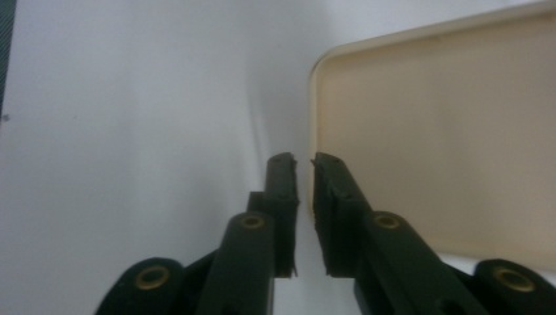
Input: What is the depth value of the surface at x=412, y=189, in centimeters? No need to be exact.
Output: 11
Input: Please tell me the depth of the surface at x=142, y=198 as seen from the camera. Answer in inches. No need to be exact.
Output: 6
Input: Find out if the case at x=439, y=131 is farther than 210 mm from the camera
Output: No.
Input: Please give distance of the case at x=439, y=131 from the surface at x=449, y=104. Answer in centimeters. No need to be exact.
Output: 1
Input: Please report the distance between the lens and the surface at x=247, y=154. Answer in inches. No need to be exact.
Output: 6
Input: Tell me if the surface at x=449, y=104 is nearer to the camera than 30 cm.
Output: Yes.
